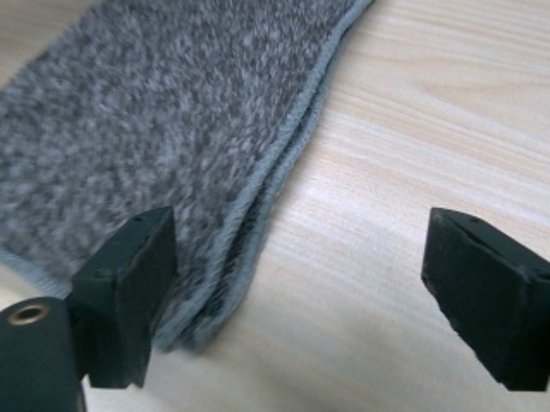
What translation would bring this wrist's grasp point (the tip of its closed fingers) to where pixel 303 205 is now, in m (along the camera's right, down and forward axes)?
(0.004, -0.007, 0.033)

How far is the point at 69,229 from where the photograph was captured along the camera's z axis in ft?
0.405

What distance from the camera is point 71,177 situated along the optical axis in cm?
14.6

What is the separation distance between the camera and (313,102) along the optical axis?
0.543ft

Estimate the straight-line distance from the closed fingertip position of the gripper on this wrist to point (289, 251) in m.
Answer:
0.025

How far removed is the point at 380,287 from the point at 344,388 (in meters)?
0.035

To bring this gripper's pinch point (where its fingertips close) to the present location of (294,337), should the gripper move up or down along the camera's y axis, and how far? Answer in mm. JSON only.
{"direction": "down", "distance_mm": 36}

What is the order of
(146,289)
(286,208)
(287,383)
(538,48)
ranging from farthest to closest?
(538,48) > (286,208) > (287,383) > (146,289)

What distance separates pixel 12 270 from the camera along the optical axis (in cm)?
13.5

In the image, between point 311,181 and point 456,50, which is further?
point 456,50

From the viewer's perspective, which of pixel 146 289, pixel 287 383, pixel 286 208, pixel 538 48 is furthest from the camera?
pixel 538 48

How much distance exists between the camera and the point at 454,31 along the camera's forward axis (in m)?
0.198

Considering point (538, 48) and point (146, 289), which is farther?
point (538, 48)

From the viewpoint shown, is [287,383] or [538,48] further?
[538,48]

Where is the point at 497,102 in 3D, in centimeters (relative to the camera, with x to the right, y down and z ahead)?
(10.1, -4.7, 17.0)

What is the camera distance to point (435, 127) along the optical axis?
16.4cm

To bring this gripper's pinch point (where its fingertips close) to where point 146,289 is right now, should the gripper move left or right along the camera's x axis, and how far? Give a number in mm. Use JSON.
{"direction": "left", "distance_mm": 33}

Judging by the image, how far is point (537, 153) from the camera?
0.155m

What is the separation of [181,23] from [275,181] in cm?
10.4

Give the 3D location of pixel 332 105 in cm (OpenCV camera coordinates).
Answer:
(2.6, -4.6, 17.2)

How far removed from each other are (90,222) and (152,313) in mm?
62

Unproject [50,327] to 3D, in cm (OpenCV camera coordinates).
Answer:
(-3.5, 1.9, 5.7)

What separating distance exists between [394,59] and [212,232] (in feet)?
0.421

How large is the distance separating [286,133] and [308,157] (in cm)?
1.4

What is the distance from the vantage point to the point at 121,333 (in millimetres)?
64

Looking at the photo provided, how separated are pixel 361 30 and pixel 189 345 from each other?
7.00 inches

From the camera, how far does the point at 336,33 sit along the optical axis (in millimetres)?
180
